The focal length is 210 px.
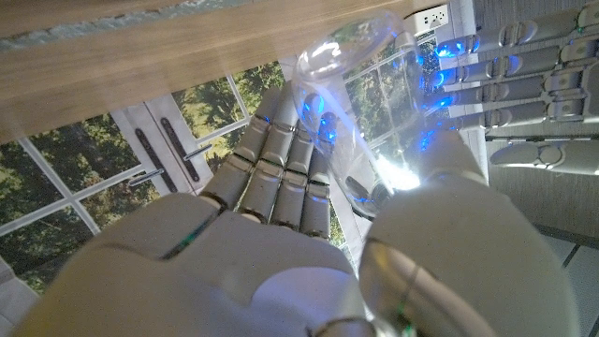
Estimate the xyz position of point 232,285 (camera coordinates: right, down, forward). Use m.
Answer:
(-0.019, 0.027, 0.056)

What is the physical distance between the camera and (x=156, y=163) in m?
0.402

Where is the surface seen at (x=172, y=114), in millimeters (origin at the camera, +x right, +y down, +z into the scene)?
(-250, -109, 402)

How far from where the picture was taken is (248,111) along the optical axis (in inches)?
18.16

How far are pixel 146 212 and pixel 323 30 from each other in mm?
415

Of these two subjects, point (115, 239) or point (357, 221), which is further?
point (357, 221)

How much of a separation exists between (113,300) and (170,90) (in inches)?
16.33

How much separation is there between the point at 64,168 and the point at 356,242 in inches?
25.75

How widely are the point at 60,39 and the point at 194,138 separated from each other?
0.275m

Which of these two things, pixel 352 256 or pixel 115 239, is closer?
pixel 115 239

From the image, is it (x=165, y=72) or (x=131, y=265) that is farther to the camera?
(x=165, y=72)

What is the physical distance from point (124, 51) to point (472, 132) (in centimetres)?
96.5

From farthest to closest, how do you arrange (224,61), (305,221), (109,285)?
(224,61)
(305,221)
(109,285)

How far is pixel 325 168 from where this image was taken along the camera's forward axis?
13.1 cm

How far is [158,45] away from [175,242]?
23.3cm

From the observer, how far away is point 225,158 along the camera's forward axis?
45.3cm

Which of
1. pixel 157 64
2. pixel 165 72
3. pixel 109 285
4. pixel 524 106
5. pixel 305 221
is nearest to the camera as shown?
pixel 109 285

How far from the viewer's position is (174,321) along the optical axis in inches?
1.87

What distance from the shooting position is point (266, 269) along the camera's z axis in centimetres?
6.2

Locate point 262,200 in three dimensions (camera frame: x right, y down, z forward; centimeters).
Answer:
(-2.0, 1.1, 10.6)

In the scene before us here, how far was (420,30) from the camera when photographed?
1.845ft

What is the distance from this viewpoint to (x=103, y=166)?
37.0 cm

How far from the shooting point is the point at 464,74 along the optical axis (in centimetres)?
23.2
